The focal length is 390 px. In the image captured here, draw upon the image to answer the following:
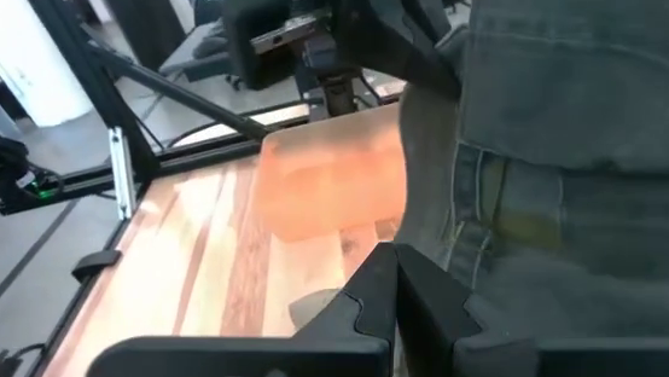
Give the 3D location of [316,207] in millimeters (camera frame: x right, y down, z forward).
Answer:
(-19, 21, 444)

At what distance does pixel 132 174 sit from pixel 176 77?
586mm

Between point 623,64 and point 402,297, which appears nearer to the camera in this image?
point 402,297

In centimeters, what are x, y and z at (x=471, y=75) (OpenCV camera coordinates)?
(5.6, -4.6, 15.6)

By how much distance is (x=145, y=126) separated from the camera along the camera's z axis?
0.72 meters

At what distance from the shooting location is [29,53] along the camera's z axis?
3.44 metres

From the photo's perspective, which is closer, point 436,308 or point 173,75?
point 436,308

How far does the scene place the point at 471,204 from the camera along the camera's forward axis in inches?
6.32

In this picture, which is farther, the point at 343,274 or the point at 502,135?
the point at 343,274

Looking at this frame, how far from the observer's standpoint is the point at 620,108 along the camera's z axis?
12.6cm

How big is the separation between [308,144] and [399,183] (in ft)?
0.66

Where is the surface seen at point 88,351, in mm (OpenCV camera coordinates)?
(-259, 172, 424)

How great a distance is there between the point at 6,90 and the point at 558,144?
4.79 meters

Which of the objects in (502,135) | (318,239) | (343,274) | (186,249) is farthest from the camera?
(186,249)

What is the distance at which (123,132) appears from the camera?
0.66m

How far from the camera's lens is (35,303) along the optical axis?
511 mm

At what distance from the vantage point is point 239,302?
0.43 meters

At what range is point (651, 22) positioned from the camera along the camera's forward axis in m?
0.12

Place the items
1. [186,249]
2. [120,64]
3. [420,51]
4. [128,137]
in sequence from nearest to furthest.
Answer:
[420,51]
[186,249]
[120,64]
[128,137]

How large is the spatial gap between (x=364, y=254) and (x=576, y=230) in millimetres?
311

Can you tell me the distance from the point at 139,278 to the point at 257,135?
0.30m

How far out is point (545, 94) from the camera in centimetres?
13.9

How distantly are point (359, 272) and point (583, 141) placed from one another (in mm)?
103
